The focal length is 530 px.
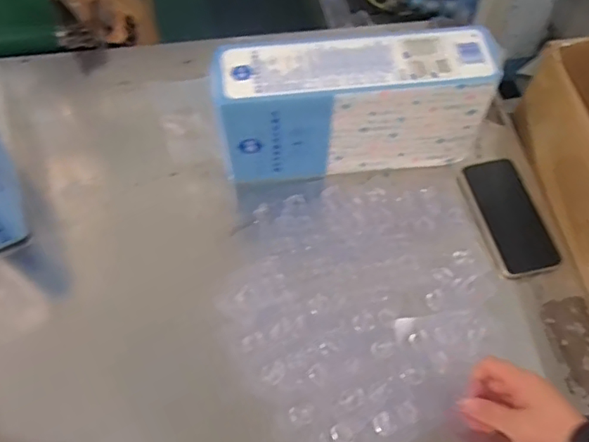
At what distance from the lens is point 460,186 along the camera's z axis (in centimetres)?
68.9

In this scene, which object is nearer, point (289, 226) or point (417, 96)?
point (417, 96)

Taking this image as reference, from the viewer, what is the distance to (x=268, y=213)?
0.671m

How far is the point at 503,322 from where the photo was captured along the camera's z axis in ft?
1.979

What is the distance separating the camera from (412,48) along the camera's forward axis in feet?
1.990

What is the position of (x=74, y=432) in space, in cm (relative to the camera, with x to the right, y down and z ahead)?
(-22.2, 21.3, 53.9)

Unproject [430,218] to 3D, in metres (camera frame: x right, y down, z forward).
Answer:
(0.168, -0.003, 0.661)

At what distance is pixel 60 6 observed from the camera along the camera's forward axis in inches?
30.82

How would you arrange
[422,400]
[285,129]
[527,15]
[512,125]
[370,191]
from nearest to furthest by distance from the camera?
[422,400] → [285,129] → [370,191] → [512,125] → [527,15]

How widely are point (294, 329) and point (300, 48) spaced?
316mm

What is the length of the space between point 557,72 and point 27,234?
2.267 feet

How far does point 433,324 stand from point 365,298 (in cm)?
8.0

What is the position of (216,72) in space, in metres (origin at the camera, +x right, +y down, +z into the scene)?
(-0.086, -0.164, 0.592)

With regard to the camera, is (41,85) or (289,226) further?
(41,85)

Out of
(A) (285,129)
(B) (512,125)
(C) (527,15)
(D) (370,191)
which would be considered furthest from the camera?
(C) (527,15)

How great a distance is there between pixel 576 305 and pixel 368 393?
27.1 centimetres

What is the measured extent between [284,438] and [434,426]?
0.507 feet

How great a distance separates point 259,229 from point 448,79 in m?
0.282

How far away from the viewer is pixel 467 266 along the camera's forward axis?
63.5cm

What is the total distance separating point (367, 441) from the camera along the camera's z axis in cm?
54.0

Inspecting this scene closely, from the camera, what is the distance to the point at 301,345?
0.590m

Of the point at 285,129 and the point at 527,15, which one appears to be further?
the point at 527,15

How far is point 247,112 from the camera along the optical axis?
0.589m
